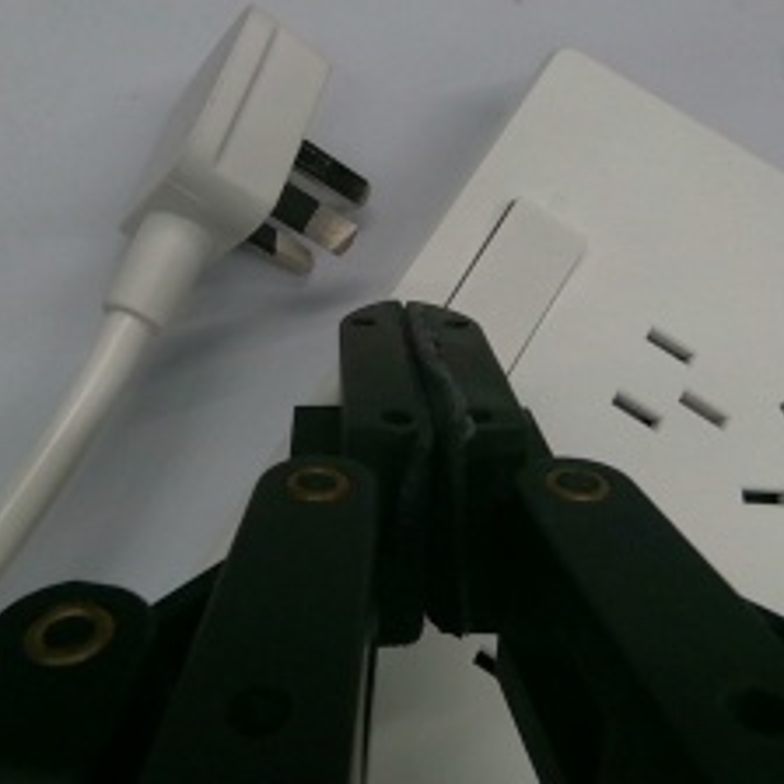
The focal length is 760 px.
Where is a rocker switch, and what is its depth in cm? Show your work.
Location: (523, 267)
Opposite edges: (477, 259), (547, 305)
Size in the image = √((547 − 477)² + (305 − 259)²) = 84 px
Actual size ≈ 1.3 cm
Distance = focal length × actual size ÷ size in the image = 760 × 1.3 ÷ 84 = 11.8 cm
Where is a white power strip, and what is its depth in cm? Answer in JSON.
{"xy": [726, 278], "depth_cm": 12.4}
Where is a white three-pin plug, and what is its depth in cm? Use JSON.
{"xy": [253, 131], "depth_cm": 11.4}
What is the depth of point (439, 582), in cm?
7.9
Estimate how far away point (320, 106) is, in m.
0.15
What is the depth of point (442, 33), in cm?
16.3
